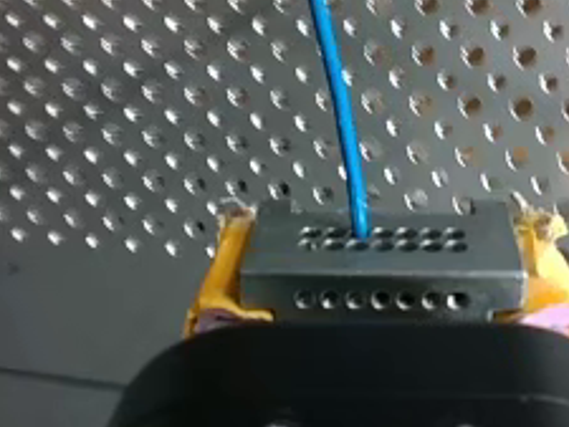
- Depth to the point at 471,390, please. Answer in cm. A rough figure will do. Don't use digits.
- eight centimetres
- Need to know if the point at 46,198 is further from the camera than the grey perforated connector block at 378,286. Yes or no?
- yes
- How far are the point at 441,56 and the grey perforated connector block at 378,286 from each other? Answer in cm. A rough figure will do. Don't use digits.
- twenty-two centimetres
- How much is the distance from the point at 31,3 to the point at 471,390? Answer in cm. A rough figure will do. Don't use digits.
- thirty-five centimetres
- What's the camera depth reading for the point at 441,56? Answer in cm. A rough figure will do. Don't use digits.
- thirty-one centimetres
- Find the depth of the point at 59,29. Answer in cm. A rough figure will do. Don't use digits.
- thirty-eight centimetres
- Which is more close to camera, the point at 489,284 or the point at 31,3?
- the point at 489,284
